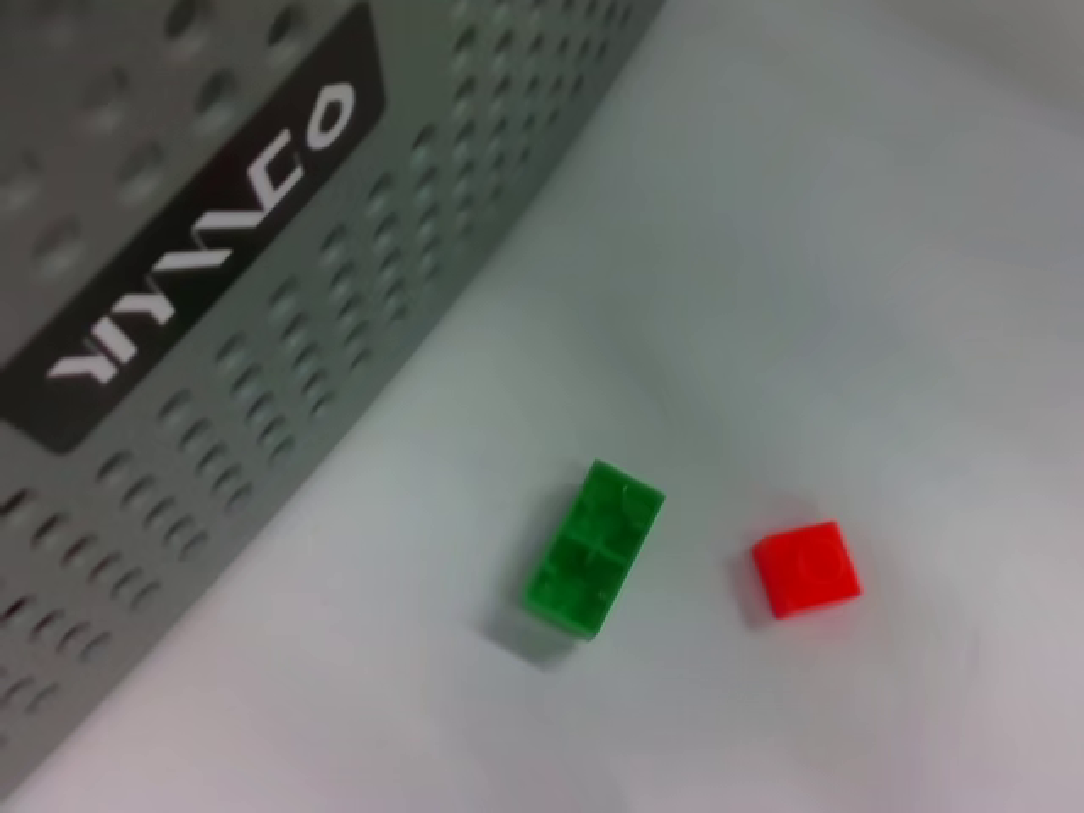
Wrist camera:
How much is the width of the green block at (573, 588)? approximately 0.015 m
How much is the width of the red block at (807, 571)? approximately 0.017 m
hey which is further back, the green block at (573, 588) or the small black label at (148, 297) the green block
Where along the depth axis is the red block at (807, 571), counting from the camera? approximately 0.202 m
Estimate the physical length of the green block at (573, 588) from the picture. approximately 0.032 m
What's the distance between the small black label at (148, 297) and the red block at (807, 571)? approximately 0.139 m
